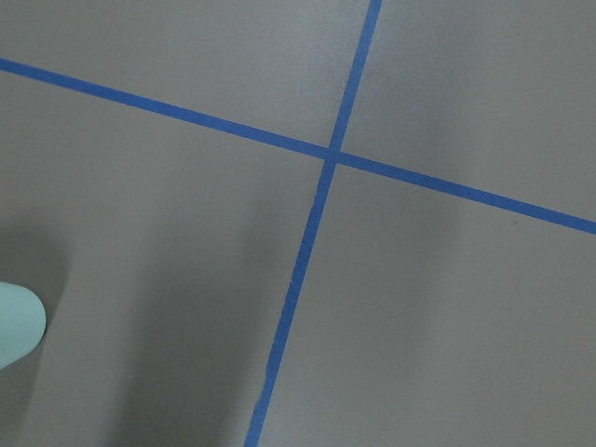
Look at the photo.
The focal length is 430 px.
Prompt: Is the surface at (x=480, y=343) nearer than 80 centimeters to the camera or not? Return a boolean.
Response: true

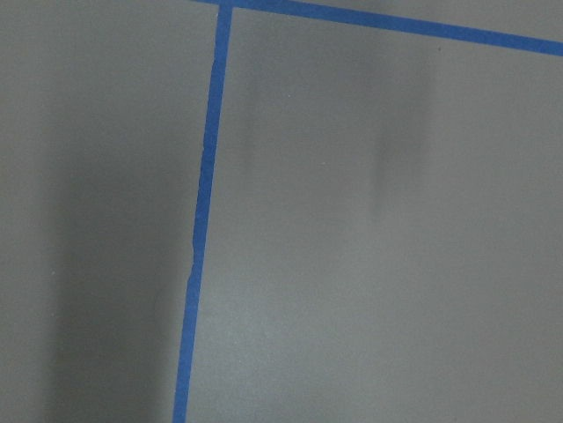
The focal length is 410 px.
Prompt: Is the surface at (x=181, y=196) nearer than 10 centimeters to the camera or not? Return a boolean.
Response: false

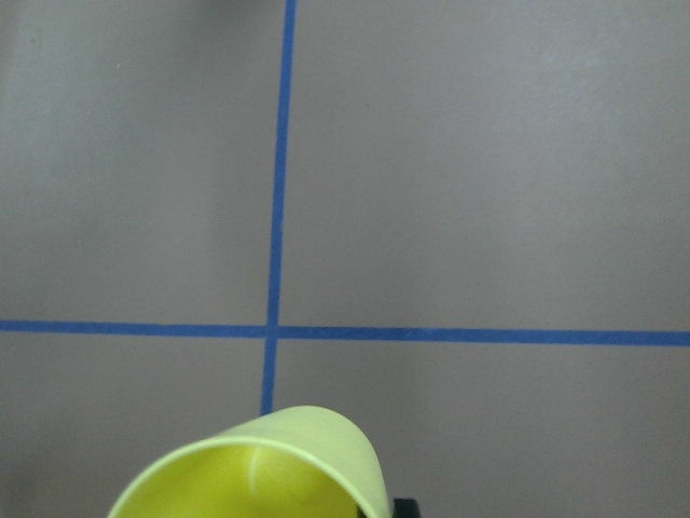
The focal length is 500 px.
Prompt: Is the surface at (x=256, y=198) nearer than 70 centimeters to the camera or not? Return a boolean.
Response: true

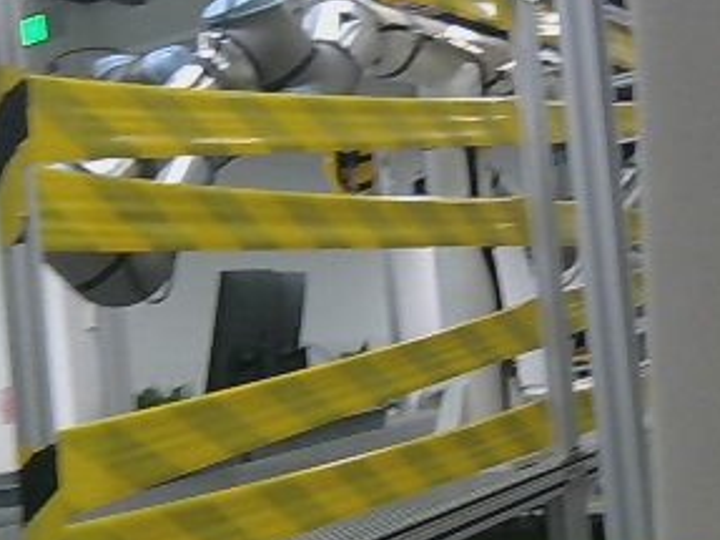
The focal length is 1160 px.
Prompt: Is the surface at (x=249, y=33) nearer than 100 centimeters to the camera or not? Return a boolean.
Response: false

